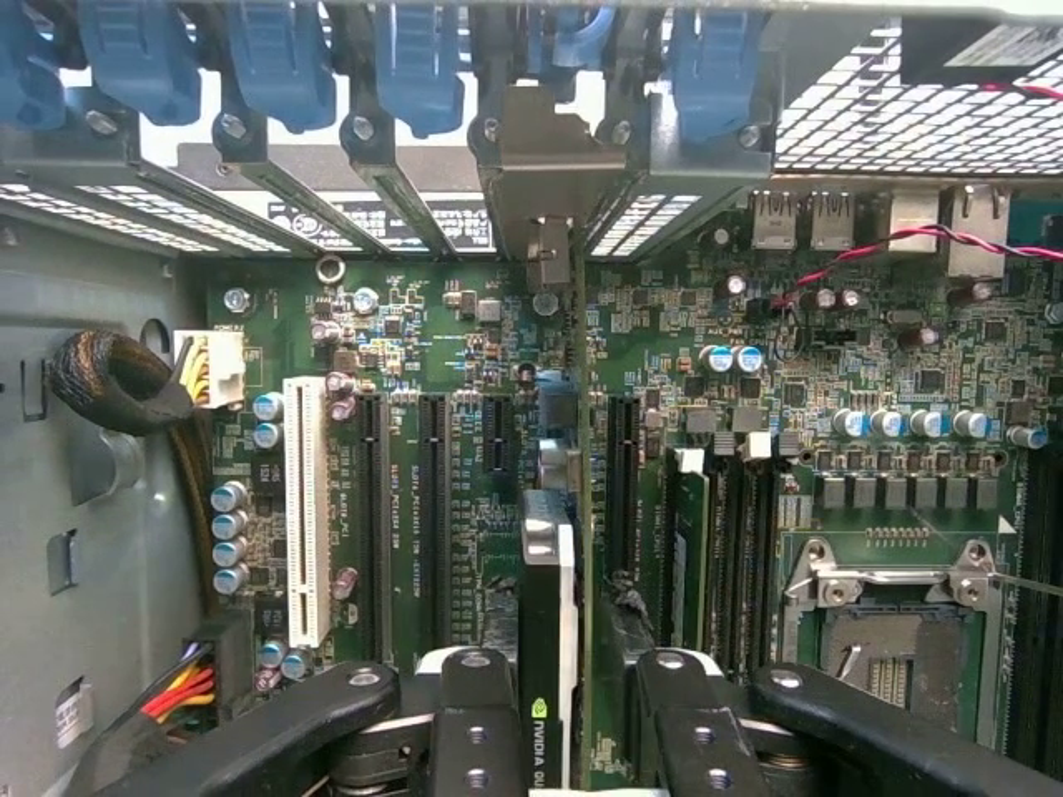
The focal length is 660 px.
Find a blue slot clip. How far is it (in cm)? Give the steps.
Location: (416, 60)
Opposite edges: (376, 72), (457, 65)
Apparent span = sqrt((457 - 376)**2 + (72 - 65)**2) = 81 px
Physical span ~ 1.1 cm
Distance from the camera = focal length * physical span / apparent span = 660 * 1.1 / 81 = 9.0 cm
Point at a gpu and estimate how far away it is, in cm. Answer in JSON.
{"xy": [550, 615], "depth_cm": 12.1}
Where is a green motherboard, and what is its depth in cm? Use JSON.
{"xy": [698, 381], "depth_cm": 21.6}
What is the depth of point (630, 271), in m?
0.21
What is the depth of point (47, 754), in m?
0.15
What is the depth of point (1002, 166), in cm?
17.1
